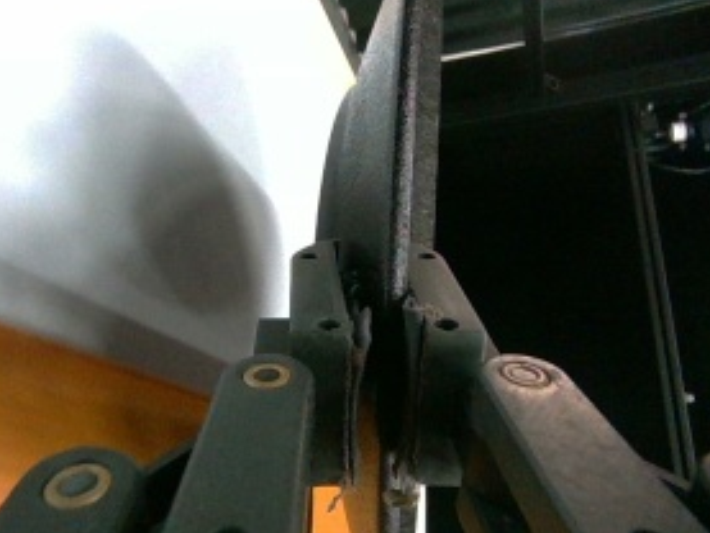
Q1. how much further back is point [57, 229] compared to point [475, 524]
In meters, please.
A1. 0.075

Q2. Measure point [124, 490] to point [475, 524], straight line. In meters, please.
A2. 0.045

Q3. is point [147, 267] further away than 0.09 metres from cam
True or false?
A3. True

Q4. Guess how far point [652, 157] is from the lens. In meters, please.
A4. 1.356

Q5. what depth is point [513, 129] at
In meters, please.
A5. 1.394

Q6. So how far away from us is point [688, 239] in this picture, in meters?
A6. 1.309

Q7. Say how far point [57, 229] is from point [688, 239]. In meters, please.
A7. 1.427

